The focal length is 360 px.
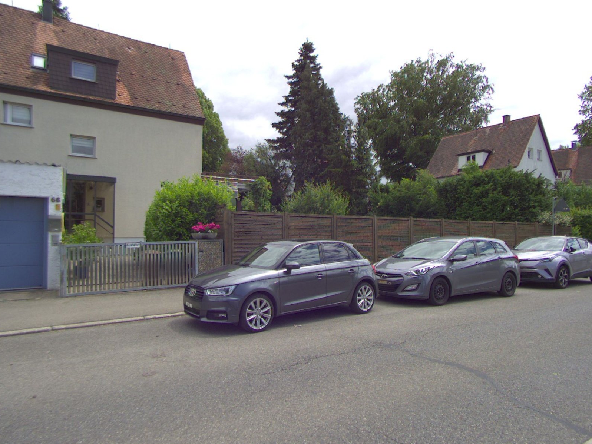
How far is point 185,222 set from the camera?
10.7m

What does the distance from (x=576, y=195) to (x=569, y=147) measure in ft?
61.9

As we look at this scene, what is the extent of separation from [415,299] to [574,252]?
22.7ft

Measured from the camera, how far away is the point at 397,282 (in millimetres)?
8161

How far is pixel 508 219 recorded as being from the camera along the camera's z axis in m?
18.2

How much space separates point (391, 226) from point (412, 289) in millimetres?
5995

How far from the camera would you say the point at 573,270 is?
1202cm

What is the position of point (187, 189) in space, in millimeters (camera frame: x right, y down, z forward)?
(-3276, -933, 10862)

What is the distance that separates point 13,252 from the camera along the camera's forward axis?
8398 millimetres

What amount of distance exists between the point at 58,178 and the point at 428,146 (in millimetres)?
47447

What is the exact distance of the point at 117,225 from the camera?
16.0 metres

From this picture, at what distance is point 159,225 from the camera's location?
408 inches

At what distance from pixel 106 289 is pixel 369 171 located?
1062 inches

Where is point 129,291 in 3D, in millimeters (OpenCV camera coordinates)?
(-4032, 1605, 8590)

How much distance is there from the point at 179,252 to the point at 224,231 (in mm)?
1406

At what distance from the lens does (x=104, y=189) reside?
1575 cm

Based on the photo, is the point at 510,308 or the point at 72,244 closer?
the point at 510,308

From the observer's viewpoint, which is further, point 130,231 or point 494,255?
point 130,231

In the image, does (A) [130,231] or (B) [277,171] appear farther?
(B) [277,171]

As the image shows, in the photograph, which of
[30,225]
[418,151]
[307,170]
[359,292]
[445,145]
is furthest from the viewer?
[418,151]

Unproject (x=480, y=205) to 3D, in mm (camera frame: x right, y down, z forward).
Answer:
(10517, -928, 21503)

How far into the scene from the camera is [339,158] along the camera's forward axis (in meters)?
32.6

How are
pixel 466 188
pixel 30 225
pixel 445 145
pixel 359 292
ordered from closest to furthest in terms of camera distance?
pixel 359 292, pixel 30 225, pixel 466 188, pixel 445 145
